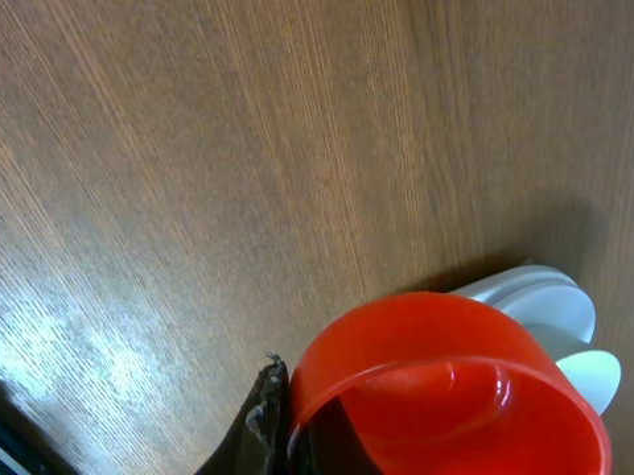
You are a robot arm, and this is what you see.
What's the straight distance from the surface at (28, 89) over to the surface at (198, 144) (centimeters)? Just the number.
8.3
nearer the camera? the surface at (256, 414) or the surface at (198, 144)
surface at (256, 414)
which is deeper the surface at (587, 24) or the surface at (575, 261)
surface at (575, 261)
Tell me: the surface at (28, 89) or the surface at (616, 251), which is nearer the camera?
surface at (28, 89)
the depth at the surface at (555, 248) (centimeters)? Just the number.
37.4
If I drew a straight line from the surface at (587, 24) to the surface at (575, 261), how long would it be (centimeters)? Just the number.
20.3
